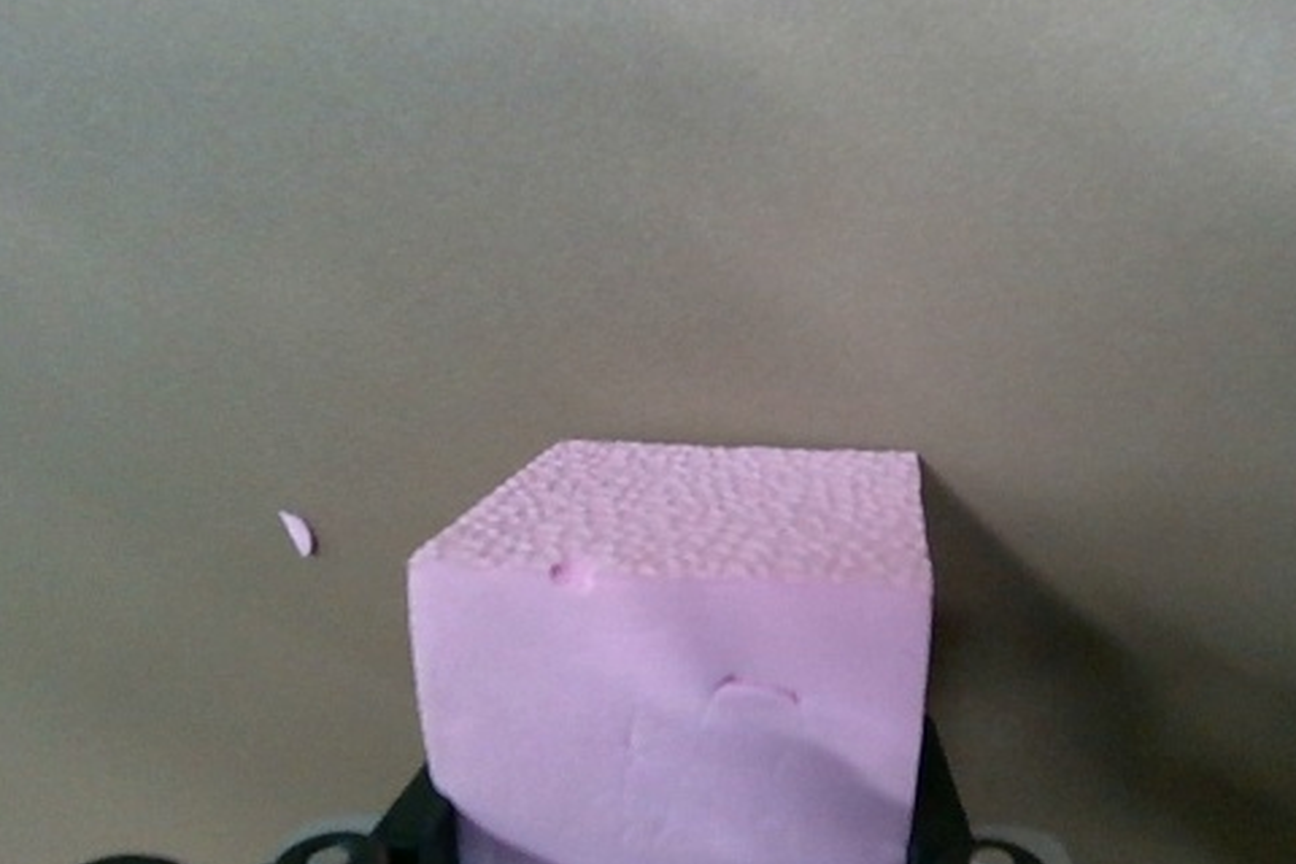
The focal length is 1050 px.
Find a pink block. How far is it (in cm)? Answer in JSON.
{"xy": [673, 638], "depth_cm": 10.9}
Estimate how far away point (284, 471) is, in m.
0.18
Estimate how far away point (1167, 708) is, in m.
0.17
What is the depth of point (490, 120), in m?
0.17
